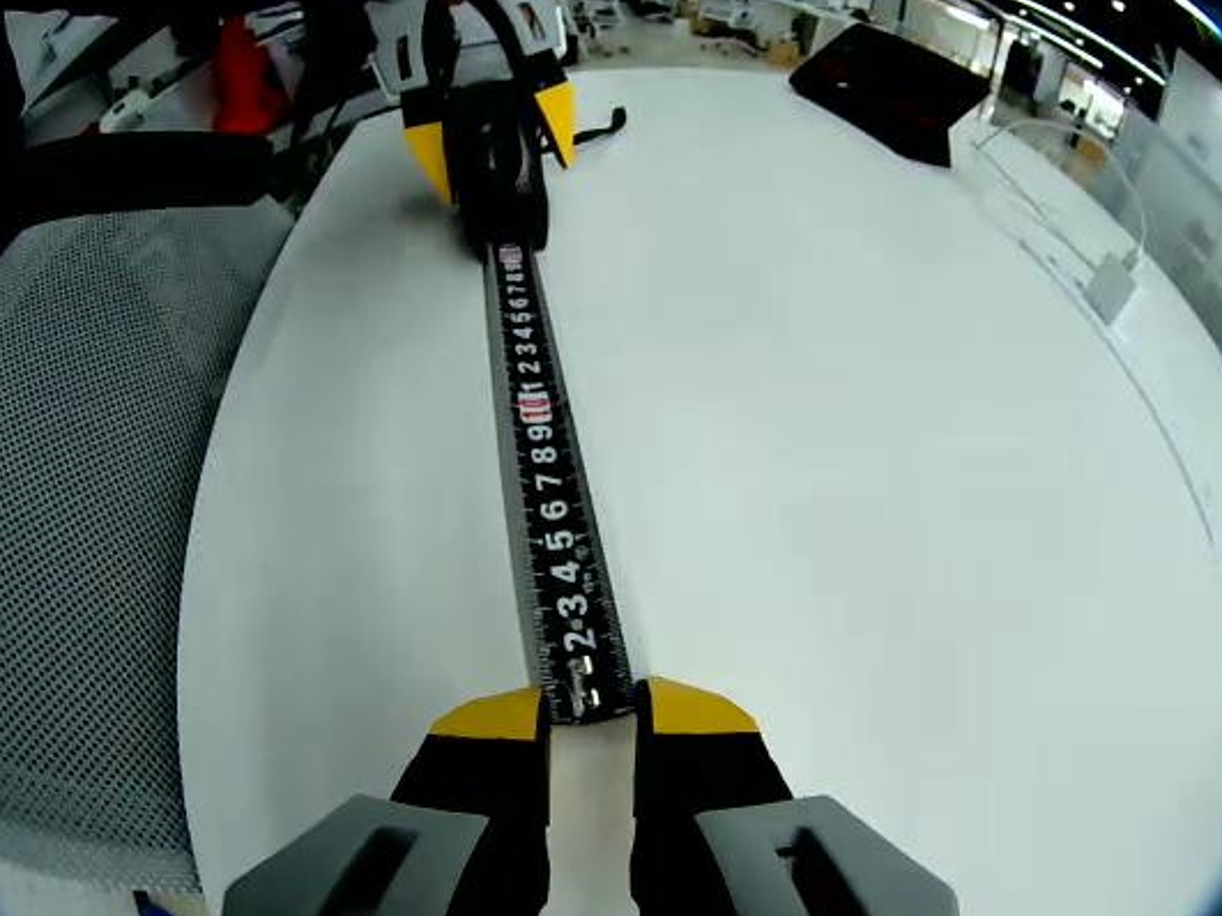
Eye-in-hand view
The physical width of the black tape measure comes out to 0.026 m.
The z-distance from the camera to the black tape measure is 0.133 m.
